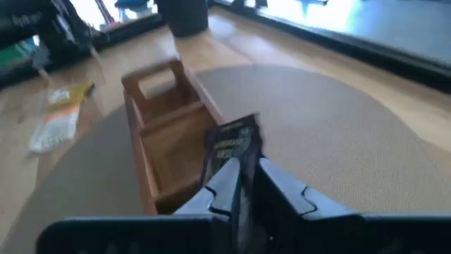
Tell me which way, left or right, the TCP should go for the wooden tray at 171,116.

Going by the photo, left.

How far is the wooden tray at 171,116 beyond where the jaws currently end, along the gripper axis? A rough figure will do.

10 cm ahead.

